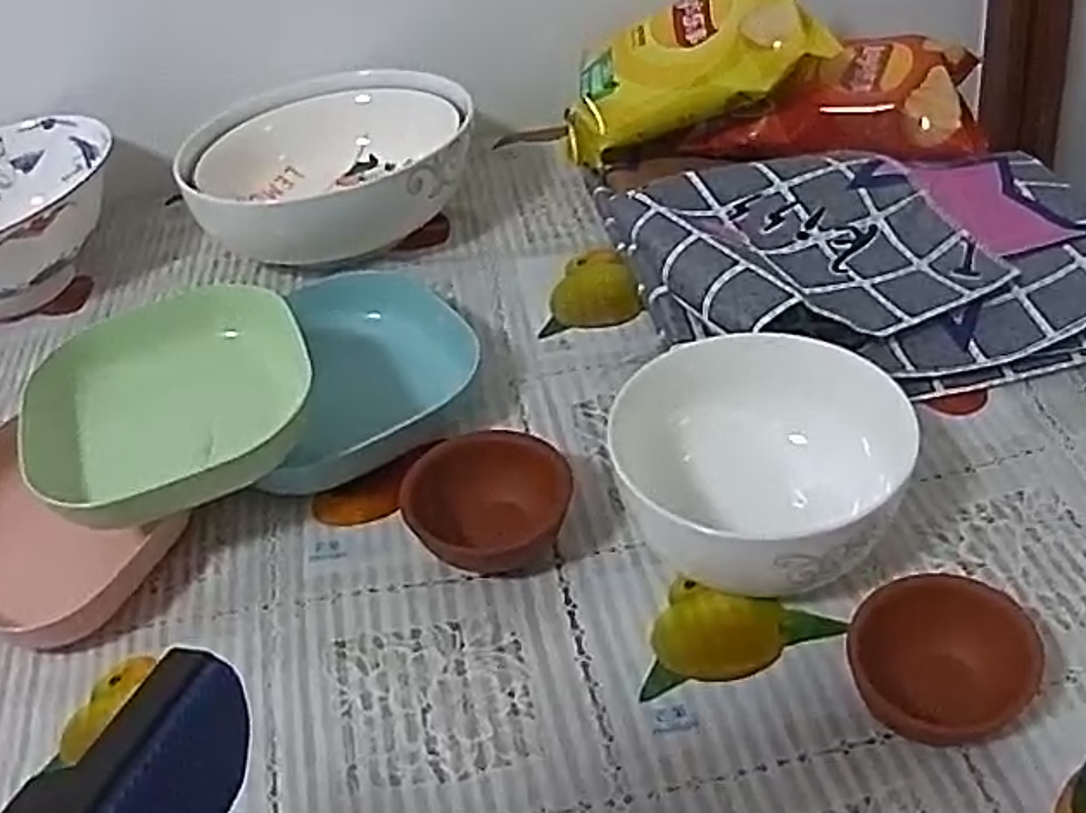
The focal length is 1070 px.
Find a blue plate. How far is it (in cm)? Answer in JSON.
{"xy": [387, 344], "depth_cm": 54.8}
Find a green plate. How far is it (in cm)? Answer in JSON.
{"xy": [166, 406], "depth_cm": 46.2}
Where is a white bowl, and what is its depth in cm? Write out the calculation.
Pixel: (760, 453)
Endpoints: (612, 464), (914, 464)
Size in the image = 914 - 612 = 302 px
True size: about 11.9 cm
Distance = focal length * true size / size in the image = 1070 * 11.9 / 302 = 42.2 cm
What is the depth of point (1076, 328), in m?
0.509
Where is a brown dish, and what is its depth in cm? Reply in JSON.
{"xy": [943, 655], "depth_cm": 38.4}
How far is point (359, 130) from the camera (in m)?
0.704
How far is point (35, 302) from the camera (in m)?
0.598
